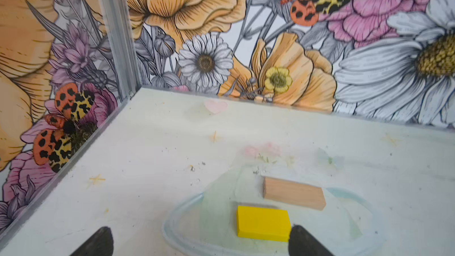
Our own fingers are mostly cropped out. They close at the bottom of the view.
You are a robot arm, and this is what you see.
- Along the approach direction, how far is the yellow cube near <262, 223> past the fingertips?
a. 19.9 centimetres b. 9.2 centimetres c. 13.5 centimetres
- b
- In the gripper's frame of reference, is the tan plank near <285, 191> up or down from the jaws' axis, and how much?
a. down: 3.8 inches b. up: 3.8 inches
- a
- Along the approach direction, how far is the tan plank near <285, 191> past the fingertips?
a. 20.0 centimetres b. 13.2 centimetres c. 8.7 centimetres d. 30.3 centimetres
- b
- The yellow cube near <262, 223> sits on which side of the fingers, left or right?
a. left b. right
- b
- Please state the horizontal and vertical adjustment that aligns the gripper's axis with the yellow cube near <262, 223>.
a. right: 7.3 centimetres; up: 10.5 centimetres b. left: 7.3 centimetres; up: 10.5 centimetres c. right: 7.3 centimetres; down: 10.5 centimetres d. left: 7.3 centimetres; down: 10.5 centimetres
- c
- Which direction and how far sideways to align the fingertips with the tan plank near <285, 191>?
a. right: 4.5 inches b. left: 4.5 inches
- a
